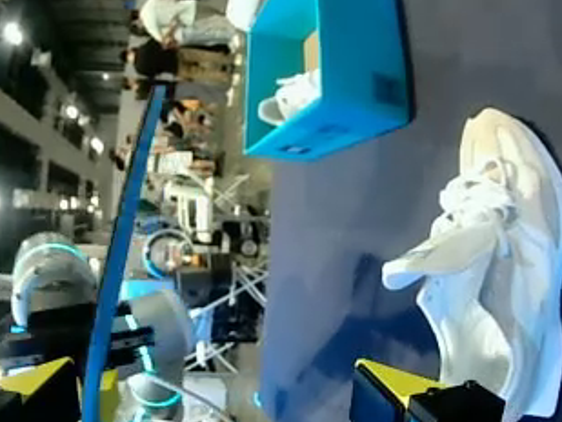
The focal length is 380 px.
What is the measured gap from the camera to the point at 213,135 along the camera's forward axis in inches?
223.11

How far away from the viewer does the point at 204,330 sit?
3.324 meters

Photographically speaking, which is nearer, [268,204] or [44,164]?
[268,204]

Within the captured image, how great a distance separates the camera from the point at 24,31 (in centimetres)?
597.1

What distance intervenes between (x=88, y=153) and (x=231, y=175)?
4.008 meters

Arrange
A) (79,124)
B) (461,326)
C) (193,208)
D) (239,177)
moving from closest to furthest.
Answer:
(461,326) < (193,208) < (239,177) < (79,124)

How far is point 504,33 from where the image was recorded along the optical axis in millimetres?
332

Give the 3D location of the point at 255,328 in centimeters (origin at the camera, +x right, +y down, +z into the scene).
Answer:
(-22.1, 110.2, 348.3)

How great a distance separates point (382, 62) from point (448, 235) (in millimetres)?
321

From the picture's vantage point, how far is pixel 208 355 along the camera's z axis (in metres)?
3.984

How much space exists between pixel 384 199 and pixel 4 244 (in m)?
7.659

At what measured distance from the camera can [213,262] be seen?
9.274 ft

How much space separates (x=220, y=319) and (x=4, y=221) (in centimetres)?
546.9

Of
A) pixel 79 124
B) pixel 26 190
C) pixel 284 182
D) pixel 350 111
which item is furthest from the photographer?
pixel 79 124

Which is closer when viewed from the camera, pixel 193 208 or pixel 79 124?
pixel 193 208

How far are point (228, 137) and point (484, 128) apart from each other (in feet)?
16.864

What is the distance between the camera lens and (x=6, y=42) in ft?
18.222

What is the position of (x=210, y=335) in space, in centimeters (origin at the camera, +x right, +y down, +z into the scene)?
(-64.2, 116.6, 340.0)

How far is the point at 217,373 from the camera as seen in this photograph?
4298 mm

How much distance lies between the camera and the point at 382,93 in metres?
0.488

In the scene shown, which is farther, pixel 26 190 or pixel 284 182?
pixel 26 190

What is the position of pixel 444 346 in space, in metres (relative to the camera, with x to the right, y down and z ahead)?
(0.146, 0.114, 0.298)

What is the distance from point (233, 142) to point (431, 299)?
484.0 centimetres
